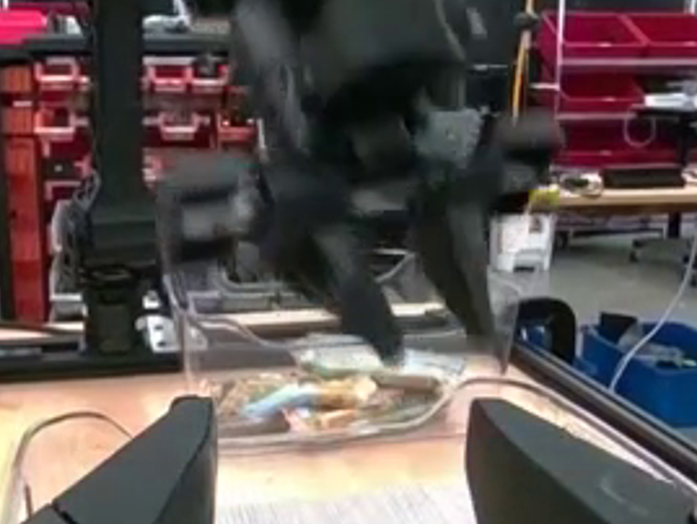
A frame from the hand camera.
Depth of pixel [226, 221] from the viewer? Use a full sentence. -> Along the camera's viewing axis, pixel [226, 221] is 34.5 cm out.
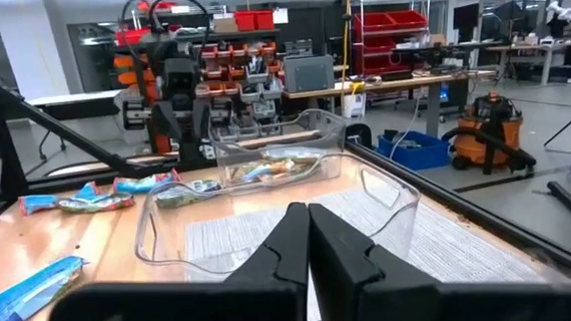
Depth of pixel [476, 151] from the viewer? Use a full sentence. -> Along the camera's viewing axis, pixel [476, 151] is 256.1 cm out.
